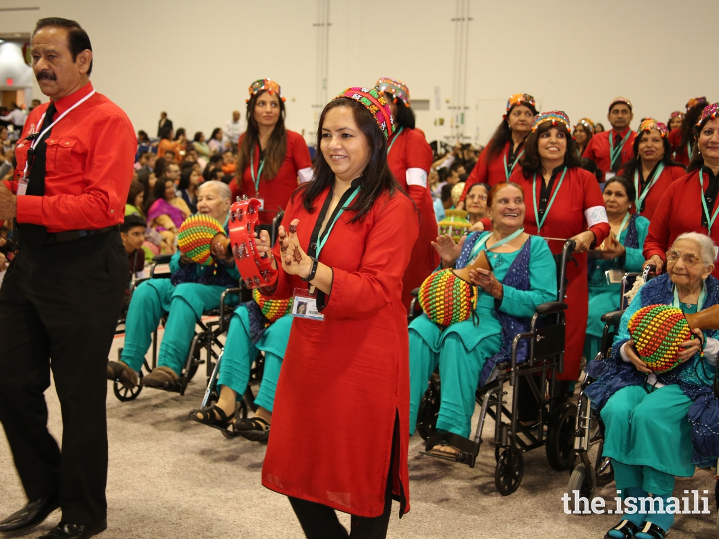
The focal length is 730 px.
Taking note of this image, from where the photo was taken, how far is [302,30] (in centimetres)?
1508

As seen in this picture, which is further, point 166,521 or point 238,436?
point 238,436

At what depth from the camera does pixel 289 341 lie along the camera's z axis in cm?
188

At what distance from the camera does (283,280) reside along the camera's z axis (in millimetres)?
1855

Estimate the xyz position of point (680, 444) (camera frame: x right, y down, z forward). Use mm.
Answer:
(1134, 619, 2576)

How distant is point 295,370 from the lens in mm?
1819

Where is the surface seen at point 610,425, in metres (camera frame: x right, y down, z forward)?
(0.92, 0.57, 2.67)

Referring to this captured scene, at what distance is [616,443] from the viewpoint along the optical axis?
2638 mm

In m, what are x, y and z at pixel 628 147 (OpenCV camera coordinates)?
(2.31, -1.05, 6.25)

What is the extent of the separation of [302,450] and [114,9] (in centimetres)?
1756

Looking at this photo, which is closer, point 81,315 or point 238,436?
point 81,315

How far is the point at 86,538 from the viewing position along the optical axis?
239 centimetres

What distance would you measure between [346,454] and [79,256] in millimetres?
1123

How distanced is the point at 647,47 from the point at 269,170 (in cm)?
1017

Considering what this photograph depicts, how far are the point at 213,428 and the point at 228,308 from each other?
633 millimetres

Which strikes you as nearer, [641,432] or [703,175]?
[641,432]

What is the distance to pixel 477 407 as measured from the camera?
4577 mm

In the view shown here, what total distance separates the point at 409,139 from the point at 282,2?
12358 mm

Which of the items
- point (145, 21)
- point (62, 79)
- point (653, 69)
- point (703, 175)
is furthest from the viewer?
point (145, 21)

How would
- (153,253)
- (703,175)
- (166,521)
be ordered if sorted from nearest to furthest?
(166,521) → (703,175) → (153,253)

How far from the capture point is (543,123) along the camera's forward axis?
11.9 ft

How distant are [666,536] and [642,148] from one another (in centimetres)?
266

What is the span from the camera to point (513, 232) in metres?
3.30
